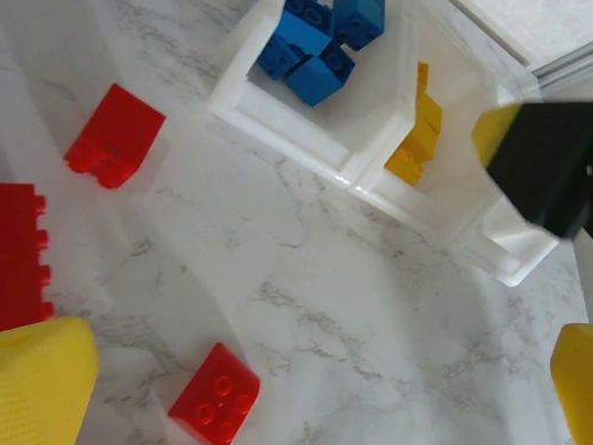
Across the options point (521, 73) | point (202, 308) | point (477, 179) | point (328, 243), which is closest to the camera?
point (202, 308)

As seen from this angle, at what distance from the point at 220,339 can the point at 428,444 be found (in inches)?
8.01

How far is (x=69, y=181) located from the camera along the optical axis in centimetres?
24.2

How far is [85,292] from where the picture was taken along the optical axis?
0.234 meters

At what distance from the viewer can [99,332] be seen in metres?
0.234

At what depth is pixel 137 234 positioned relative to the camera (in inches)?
10.16

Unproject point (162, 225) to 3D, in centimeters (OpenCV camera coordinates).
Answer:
(-7.8, 0.2, 26.8)

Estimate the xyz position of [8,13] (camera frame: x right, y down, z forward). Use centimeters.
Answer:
(-15.3, -11.2, 24.3)

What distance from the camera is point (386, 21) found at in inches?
14.20

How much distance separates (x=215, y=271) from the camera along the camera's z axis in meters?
0.283

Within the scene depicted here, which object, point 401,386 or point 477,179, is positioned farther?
point 477,179

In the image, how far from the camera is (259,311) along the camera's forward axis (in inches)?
11.60

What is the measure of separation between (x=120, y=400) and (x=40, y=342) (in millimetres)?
171

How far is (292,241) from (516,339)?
0.315 m

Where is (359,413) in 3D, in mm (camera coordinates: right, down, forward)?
(45, 135, 325)

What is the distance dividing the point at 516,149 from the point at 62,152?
0.748 feet

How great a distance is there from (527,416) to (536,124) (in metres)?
0.384

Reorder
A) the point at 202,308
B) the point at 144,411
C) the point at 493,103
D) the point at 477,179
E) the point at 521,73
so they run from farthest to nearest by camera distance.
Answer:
the point at 521,73 → the point at 493,103 → the point at 477,179 → the point at 202,308 → the point at 144,411

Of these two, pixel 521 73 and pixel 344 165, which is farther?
pixel 521 73

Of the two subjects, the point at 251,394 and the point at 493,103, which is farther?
the point at 493,103

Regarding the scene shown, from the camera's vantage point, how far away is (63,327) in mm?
87

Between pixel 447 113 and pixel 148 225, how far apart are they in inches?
12.57

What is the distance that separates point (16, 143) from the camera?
0.231 meters
